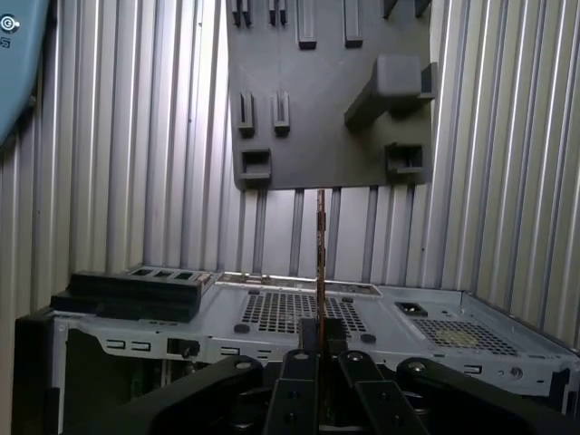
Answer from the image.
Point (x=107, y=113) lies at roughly 36.7 centimeters from the camera.
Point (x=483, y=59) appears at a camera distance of 37.1 centimeters.
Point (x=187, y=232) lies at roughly 37.7 centimeters from the camera.
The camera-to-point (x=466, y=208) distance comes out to 38.0 centimeters.
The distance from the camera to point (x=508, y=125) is 37.5 centimeters.
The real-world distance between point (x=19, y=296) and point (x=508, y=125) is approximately 55.2 centimeters.
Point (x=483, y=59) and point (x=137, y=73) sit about 36.0 centimeters from each other.
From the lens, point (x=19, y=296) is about 37.9 centimeters away.
